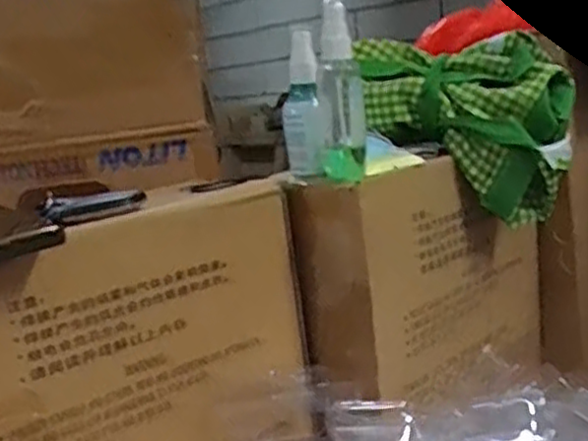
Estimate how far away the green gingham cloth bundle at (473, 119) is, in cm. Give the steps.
Edges: (365, 119), (571, 119)
Real size ≈ 18.7 cm
Size in pixels = 571 - 365 = 206 px
Focal length ≈ 740 px
Depth = focal length * real size / size in pixels = 740 * 18.7 / 206 = 67.2 cm
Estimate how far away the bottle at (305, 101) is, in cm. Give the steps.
Edges: (293, 27), (308, 176)
Real size ≈ 12.2 cm
Size in pixels = sqrt((308 - 293)^2 + (176 - 27)^2) = 150 px
Depth = focal length * real size / size in pixels = 740 * 12.2 / 150 = 60.2 cm
